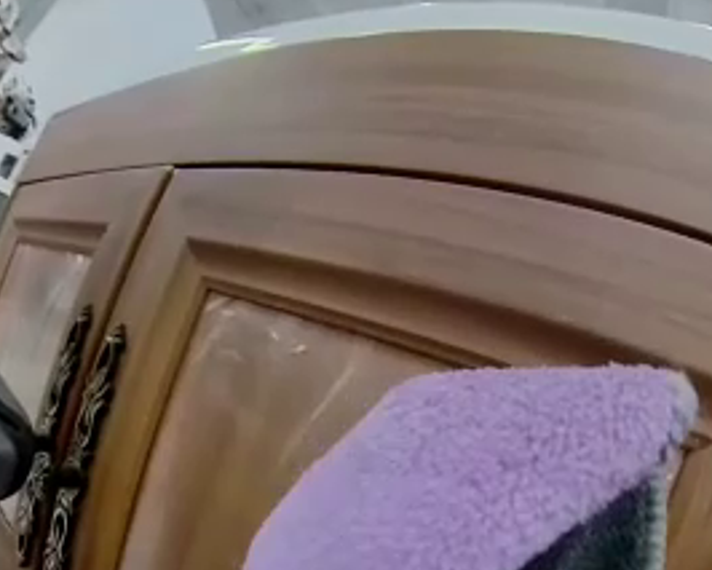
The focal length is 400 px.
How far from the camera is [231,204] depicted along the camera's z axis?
0.16 meters

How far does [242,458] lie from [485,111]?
0.14 metres

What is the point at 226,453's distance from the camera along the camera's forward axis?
0.13 meters

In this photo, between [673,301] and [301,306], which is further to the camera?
[301,306]

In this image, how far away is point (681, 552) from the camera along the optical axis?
62 millimetres

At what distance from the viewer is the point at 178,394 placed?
14.6 centimetres

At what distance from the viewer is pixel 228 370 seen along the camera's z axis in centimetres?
13.9

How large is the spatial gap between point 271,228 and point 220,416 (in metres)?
0.07

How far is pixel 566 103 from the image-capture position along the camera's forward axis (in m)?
0.12

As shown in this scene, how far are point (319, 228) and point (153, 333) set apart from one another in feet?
0.27

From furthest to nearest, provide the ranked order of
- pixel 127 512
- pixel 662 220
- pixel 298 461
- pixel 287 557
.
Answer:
pixel 127 512 → pixel 298 461 → pixel 662 220 → pixel 287 557

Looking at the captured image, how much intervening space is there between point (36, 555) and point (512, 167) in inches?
10.58

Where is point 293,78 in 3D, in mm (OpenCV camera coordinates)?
(-27, -92, 180)

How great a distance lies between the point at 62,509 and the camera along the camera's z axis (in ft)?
0.46

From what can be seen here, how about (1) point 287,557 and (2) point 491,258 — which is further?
(2) point 491,258

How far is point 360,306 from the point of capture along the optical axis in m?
0.12

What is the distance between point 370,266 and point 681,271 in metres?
0.08

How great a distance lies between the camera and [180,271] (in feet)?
0.53

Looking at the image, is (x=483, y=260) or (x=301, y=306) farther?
(x=301, y=306)

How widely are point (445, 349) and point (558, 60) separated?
0.11 metres

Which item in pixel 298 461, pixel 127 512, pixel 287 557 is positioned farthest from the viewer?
pixel 127 512

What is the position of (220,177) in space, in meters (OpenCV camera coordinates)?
(-0.056, -0.047, 0.172)

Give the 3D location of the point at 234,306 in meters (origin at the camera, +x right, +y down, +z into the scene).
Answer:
(-0.045, 0.007, 0.149)
